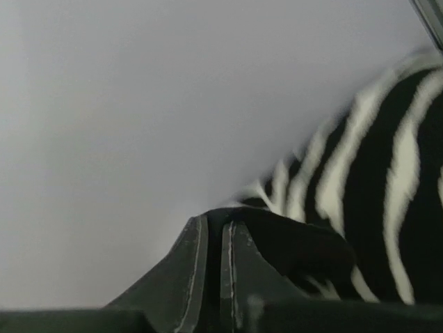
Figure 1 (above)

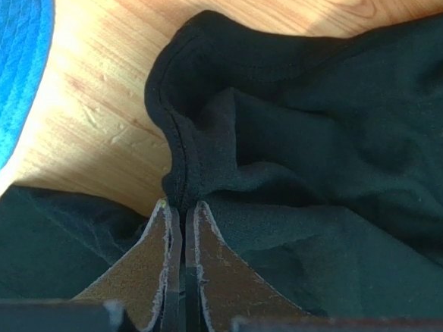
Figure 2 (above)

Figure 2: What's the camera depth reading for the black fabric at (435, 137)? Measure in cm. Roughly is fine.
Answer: 30 cm
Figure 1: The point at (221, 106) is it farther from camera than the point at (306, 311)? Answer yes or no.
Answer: yes
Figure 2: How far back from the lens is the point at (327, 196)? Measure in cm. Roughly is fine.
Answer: 30 cm
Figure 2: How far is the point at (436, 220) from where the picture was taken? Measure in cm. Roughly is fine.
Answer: 32 cm
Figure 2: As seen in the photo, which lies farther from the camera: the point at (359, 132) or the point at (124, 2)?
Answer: the point at (359, 132)
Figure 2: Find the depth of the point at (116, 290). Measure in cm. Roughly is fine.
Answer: 8 cm
